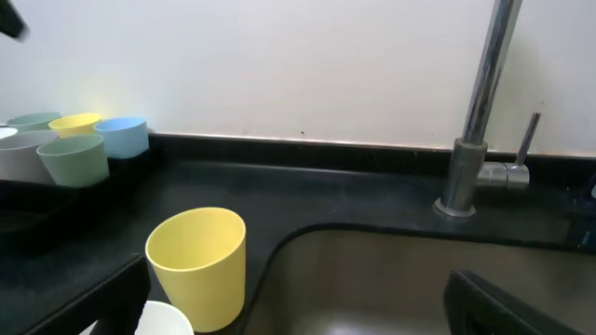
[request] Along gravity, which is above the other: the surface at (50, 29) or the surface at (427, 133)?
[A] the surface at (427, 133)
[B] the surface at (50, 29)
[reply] [B] the surface at (50, 29)
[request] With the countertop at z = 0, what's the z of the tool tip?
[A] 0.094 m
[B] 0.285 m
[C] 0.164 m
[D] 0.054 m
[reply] [C] 0.164 m
